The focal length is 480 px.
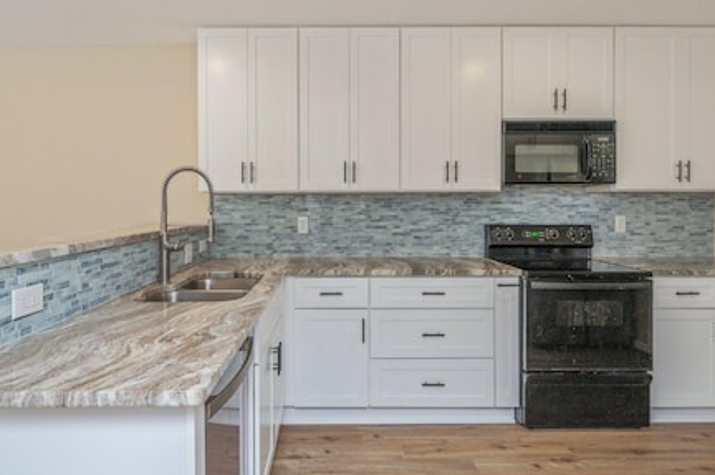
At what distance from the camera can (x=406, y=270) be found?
2.73 m

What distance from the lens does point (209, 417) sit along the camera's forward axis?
111cm

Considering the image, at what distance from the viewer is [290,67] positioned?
292 centimetres

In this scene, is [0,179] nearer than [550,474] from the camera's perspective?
No

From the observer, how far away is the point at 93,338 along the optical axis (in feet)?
4.65

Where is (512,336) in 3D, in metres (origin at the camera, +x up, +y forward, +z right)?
(-0.55, 2.71, 0.88)

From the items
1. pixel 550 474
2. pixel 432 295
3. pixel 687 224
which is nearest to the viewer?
pixel 550 474

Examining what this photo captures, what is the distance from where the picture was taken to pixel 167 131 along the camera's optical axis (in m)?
3.38

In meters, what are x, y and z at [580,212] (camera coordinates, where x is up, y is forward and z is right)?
(0.18, 3.25, 1.55)

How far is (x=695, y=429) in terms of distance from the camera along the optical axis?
267 cm

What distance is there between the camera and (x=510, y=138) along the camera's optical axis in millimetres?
2889

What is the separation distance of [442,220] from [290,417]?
1562 millimetres

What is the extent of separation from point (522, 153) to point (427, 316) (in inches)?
45.9

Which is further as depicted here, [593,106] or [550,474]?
[593,106]

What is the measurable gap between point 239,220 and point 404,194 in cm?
115

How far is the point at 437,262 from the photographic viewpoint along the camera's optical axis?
3.05 meters

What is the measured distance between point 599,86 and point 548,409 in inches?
76.8

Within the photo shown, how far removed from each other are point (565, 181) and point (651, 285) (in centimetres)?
75

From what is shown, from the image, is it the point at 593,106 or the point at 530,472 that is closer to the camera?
the point at 530,472

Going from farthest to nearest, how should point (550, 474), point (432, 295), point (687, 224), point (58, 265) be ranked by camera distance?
point (687, 224) > point (432, 295) > point (550, 474) > point (58, 265)

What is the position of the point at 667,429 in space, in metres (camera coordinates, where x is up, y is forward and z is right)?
(-1.06, 2.66, 1.72)

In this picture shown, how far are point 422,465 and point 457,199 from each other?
167cm

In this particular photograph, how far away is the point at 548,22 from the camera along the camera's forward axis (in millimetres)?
2796
